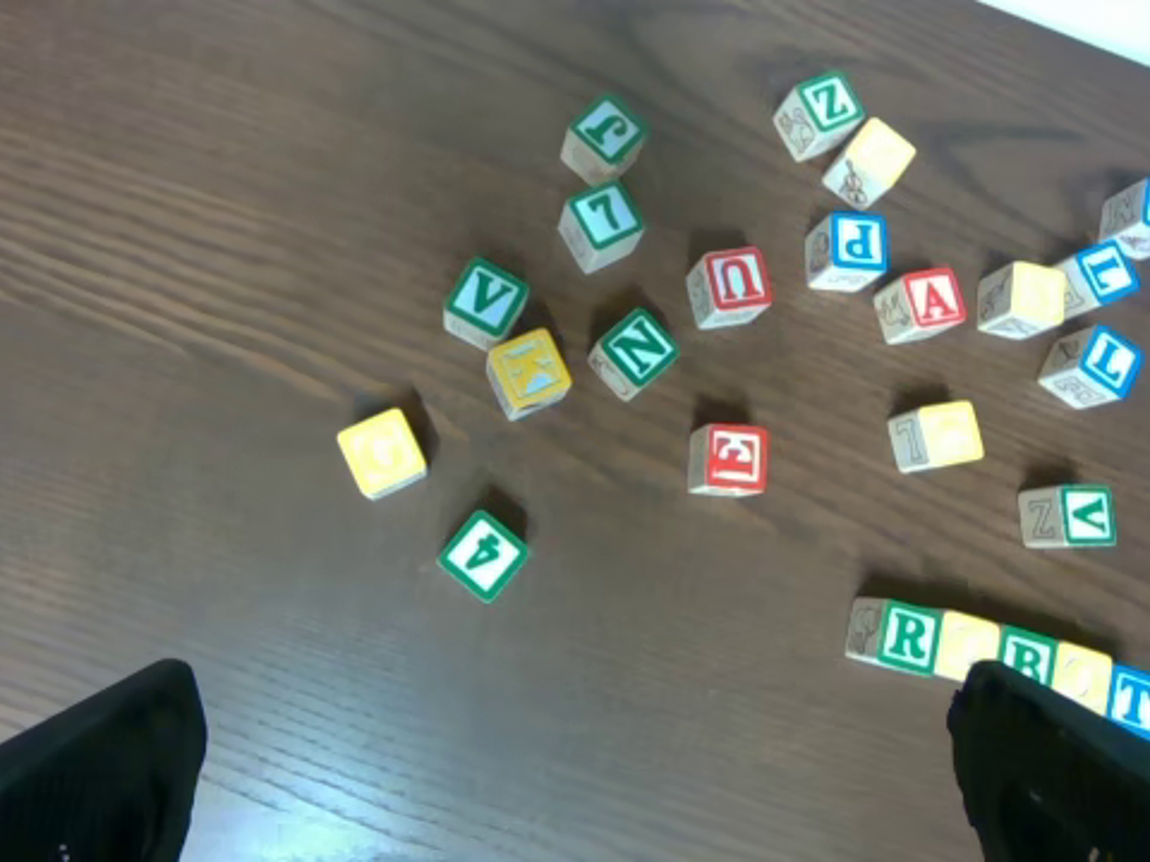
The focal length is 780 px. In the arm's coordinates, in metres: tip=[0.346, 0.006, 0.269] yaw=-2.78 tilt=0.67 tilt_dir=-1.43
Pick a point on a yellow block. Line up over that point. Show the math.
Yellow block: pixel (966, 633)
Going straight down, the gripper lands at: (466, 620)
Gap right in the image ≈ 0.233 m
Gap up in the image ≈ -0.006 m
Image right, in the arm's axes = (cos(yaw), sin(yaw)) = (cos(-2.78), sin(-2.78)) = (-0.935, -0.354)
Image up, in the arm's axes = (-sin(yaw), cos(yaw)) = (0.354, -0.935)
Move = gap right × image right + gap up × image up = 0.233 × (-0.935, -0.354) + (-0.006) × (0.354, -0.935) = (-0.220, -0.077) m
Target = tip + move = (0.346, 0.006) + (-0.220, -0.077) = (0.126, -0.071) m
Distance to move = √((-0.220)² + (-0.077)²) = 0.233 m
Lined up to begin with (within 0.02 m)? 0.233 ≥ 0.02, so no
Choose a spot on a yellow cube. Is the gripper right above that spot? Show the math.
Yellow cube: pixel (382, 451)
Going straight down, the gripper lands at: (466, 620)
Gap right in the image ≈ -0.041 m
Gap up in the image ≈ 0.073 m
Image right, in the arm's axes = (cos(yaw), sin(yaw)) = (cos(-2.78), sin(-2.78)) = (-0.935, -0.354)
Image up, in the arm's axes = (-sin(yaw), cos(yaw)) = (0.354, -0.935)
Move = gap right × image right + gap up × image up = -0.041 × (-0.935, -0.354) + 0.073 × (0.354, -0.935) = (0.064, -0.054) m
Target = tip + move = (0.346, 0.006) + (0.064, -0.054) = (0.410, -0.048) m
Distance to move = √(0.064² + (-0.054)²) = 0.084 m
Lined up (within 0.02 m)? 0.084 ≥ 0.02, so no
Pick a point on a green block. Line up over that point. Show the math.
Green block: pixel (909, 642)
Going straight down, the gripper lands at: (466, 620)
Gap right in the image ≈ 0.203 m
Gap up in the image ≈ -0.009 m
Image right, in the arm's axes = (cos(yaw), sin(yaw)) = (cos(-2.78), sin(-2.78)) = (-0.935, -0.354)
Image up, in the arm's axes = (-sin(yaw), cos(yaw)) = (0.354, -0.935)
Move = gap right × image right + gap up × image up = 0.203 × (-0.935, -0.354) + (-0.009) × (0.354, -0.935) = (-0.193, -0.063) m
Target = tip + move = (0.346, 0.006) + (-0.193, -0.063) = (0.153, -0.057) m
Distance to move = √((-0.193)² + (-0.063)²) = 0.203 m
Lined up to begin with (within 0.02 m)? 0.203 ≥ 0.02, so no
